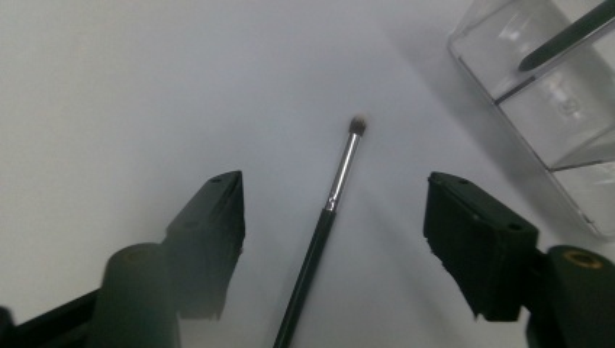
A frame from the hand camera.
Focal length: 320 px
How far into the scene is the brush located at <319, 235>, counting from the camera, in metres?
0.157m
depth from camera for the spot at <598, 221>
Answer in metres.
0.147m
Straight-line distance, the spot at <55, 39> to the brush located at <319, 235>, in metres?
0.197m
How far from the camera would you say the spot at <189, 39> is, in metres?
0.182m
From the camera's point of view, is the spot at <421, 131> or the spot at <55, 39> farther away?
The spot at <55, 39>
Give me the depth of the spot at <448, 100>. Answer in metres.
0.164m
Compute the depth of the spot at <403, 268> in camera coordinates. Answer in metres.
0.157m
